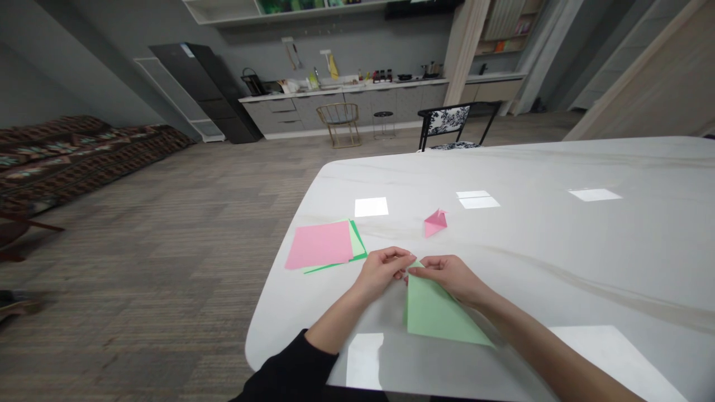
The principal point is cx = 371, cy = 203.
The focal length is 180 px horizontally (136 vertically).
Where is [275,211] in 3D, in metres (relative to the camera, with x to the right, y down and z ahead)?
(-0.848, 0.095, 1.573)

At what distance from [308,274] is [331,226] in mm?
162

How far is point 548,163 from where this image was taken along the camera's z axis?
1.888 metres

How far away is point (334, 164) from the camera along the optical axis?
766 mm

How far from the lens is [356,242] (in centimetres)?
43.8

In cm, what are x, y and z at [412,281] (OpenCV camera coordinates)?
(7.0, 17.3, 29.5)

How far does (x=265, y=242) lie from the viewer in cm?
128.8

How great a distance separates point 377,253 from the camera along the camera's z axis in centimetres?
32.4

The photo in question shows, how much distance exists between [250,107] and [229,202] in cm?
256.4

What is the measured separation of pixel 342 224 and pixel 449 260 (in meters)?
0.291

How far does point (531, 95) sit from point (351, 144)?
137.36 inches

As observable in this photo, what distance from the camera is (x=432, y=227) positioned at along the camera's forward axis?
0.447 meters

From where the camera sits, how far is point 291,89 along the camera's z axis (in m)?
2.882

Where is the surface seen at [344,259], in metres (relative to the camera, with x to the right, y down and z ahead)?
(-0.061, 0.169, 0.402)

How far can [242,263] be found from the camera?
46.28 inches

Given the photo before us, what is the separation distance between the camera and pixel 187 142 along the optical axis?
3.477 metres
